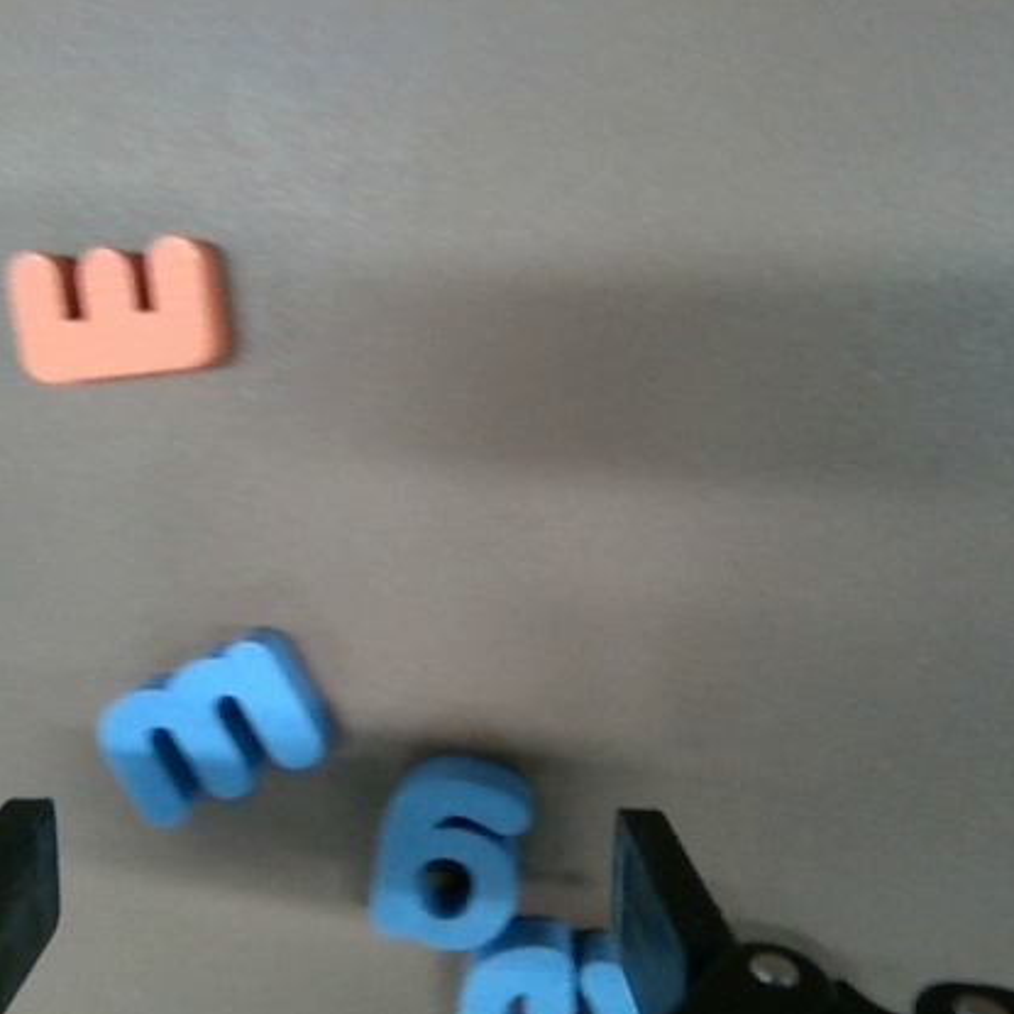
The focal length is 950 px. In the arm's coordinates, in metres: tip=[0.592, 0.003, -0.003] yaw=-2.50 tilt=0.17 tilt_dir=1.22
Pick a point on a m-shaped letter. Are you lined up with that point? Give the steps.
M-shaped letter: at (208, 722)
Where the gripper would land: (341, 838)
Offset right in the image ≈ -0.020 m
Offset up in the image ≈ 0.025 m
Image right, in the arm's axes = (cos(yaw), sin(yaw)) = (cos(-2.50), sin(-2.50)) = (-0.801, -0.598)
Image up, in the arm's axes = (-sin(yaw), cos(yaw)) = (0.598, -0.801)
Move = offset right * image right + offset up * image up = -0.020 * (-0.801, -0.598) + 0.025 * (0.598, -0.801) = (0.031, -0.008) m
Goal = tip + move = (0.592, 0.003) + (0.031, -0.008) = (0.623, -0.005) m
Length of the move = sqrt(0.031^2 + (-0.008)^2) = 0.032 m
Lined up (within 0.02 m)? 0.032 >= 0.02, so no
